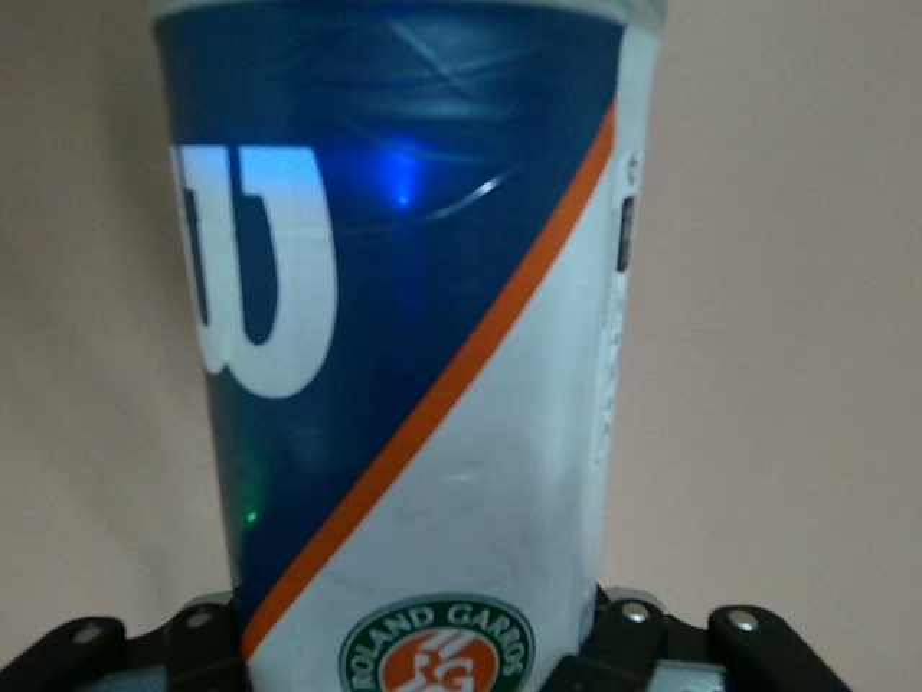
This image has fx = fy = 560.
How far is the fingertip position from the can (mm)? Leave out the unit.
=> 123
